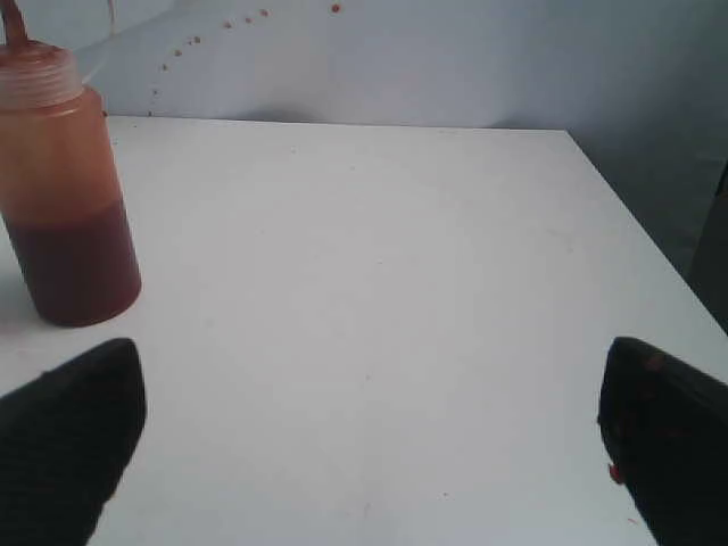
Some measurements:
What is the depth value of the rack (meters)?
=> I can't answer that: there isn't a rack in the photo.
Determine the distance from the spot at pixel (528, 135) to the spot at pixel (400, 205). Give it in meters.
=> Straight-line distance, the spot at pixel (528, 135) to the spot at pixel (400, 205): 0.256m.
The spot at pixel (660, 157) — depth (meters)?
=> The spot at pixel (660, 157) is at a depth of 0.725m.
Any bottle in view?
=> yes
